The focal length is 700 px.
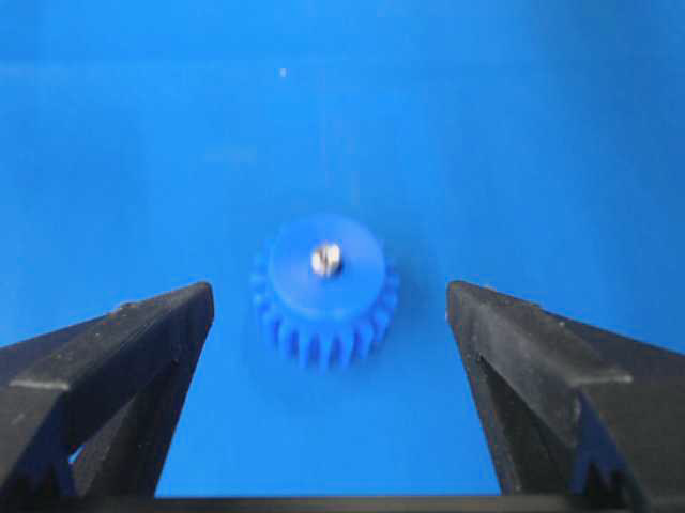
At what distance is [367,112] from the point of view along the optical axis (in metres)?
0.384

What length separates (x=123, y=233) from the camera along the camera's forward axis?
34.3cm

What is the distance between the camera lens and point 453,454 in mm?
304

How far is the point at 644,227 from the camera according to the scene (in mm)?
361

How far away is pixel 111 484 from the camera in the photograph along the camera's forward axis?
11.6 centimetres

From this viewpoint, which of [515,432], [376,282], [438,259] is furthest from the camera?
[438,259]

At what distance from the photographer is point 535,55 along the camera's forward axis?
0.409 metres

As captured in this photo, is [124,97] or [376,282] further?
[124,97]

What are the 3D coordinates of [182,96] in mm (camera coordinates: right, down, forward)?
(-86, -93, 382)

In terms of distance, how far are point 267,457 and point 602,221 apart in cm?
20.8

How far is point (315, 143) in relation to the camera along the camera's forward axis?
373 millimetres

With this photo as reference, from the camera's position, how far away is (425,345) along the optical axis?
0.326 meters

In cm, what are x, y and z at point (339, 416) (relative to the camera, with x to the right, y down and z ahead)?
(0.1, 6.7, 30.9)

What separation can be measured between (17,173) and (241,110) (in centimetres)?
12.0

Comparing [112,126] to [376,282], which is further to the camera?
[112,126]

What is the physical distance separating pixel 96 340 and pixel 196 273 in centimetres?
23.2

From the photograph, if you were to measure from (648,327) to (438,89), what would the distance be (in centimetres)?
17.0

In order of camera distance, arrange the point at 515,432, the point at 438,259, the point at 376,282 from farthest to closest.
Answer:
1. the point at 438,259
2. the point at 376,282
3. the point at 515,432

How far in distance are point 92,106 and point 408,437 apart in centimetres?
24.1

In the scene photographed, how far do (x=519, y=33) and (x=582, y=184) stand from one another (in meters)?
0.108

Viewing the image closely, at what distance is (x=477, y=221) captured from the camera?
35.7 cm

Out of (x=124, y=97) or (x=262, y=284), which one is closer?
(x=262, y=284)

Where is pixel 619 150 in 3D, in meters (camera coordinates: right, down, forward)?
(0.154, -0.064, 0.382)
